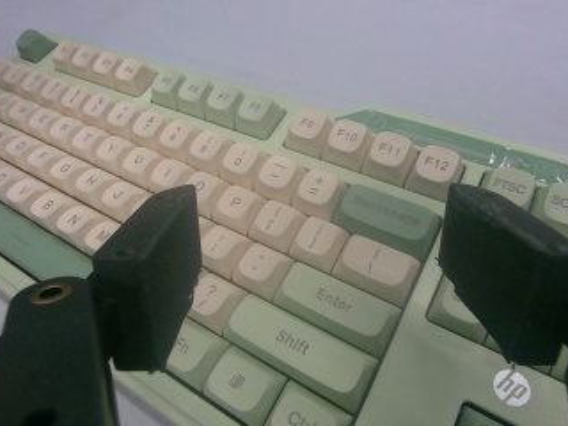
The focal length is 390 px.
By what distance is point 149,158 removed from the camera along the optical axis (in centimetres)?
18.1

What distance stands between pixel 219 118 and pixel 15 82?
0.14m

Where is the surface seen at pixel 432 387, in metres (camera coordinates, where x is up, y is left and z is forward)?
(-0.053, -0.045, 0.115)

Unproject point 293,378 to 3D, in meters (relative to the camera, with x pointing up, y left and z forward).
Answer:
(-0.053, -0.003, 0.123)

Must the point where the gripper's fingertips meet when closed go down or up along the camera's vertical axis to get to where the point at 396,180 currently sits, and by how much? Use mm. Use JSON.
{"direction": "up", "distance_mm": 20}

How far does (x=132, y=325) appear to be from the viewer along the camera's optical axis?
0.234 ft

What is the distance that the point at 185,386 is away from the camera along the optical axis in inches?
5.12

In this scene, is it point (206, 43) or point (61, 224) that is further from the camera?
point (206, 43)

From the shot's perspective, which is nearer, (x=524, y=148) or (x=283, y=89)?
(x=524, y=148)

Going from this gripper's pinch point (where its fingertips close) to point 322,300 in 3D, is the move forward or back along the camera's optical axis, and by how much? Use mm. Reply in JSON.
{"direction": "forward", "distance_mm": 19}

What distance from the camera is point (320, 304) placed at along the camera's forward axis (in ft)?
0.43

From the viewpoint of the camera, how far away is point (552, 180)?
0.14 meters

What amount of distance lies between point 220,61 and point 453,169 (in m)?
0.19

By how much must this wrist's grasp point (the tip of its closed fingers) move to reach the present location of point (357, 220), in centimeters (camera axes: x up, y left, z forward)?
(0.4, -1.6, 3.0)

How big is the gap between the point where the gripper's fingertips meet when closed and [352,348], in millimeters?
40

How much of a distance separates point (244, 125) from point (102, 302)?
0.13m

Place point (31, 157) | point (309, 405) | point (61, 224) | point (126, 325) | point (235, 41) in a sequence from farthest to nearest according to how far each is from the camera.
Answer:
point (235, 41), point (31, 157), point (61, 224), point (309, 405), point (126, 325)

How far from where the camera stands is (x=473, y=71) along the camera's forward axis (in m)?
0.23

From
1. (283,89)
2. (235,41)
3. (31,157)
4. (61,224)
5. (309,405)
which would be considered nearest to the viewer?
(309,405)

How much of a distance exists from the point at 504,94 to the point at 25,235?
9.99 inches

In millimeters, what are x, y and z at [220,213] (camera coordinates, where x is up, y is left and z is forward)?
(0, 26, 159)

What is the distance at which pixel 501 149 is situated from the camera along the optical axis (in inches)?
5.97

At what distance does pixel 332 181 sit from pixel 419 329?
0.06 meters

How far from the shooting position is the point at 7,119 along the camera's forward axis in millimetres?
222

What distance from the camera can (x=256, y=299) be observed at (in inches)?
5.39

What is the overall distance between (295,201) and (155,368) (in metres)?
0.09

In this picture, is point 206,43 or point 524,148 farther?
point 206,43
